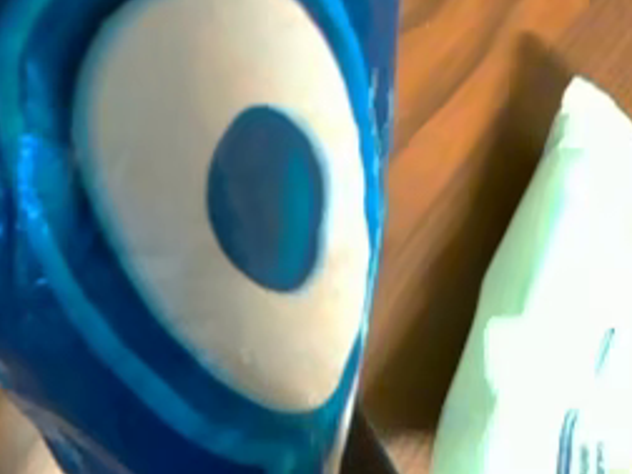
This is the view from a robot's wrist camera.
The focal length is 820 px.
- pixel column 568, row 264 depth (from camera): 233 mm.
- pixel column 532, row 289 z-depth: 227 mm.
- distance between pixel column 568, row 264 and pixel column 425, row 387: 54 mm.
